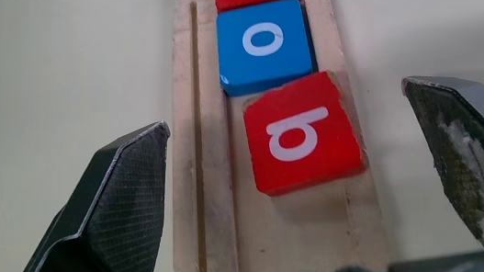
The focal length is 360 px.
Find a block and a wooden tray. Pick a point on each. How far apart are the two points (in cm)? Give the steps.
Block: at (304, 145), depth ≈ 10.0 cm
Wooden tray: at (236, 234), depth ≈ 10.0 cm
Offset across the image ≈ 3.1 cm
Depth offset = 10.0 − 10.0 = 0.0 cm
Straight-line distance = √(offset across the image² + depth offset²) = √(3.1² + 0.0²) = 3.1 cm
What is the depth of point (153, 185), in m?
0.090
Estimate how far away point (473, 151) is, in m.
0.070
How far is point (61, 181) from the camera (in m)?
0.120
